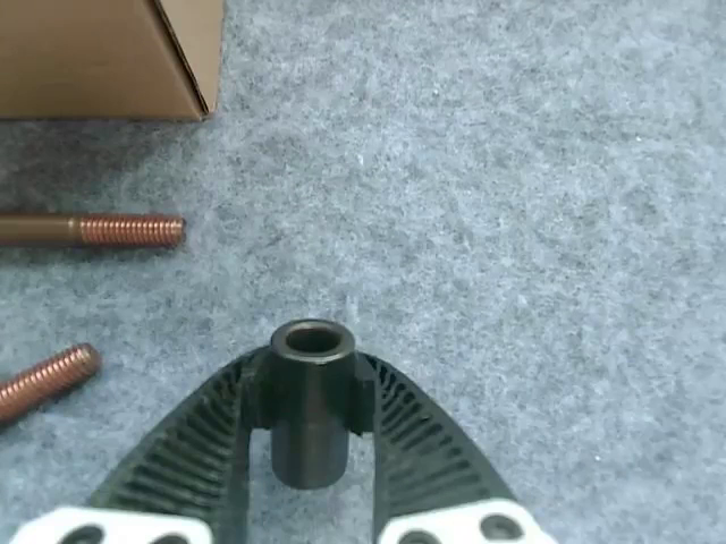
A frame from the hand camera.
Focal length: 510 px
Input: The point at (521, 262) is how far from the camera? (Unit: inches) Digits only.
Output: 5.7
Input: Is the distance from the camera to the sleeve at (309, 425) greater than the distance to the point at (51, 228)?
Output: no
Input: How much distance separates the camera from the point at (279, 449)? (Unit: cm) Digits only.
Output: 11.1
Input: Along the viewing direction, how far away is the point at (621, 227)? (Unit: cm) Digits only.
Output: 14.8
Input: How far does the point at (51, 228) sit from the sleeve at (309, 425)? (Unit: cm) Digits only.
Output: 9.0
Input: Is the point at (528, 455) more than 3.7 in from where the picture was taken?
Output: yes
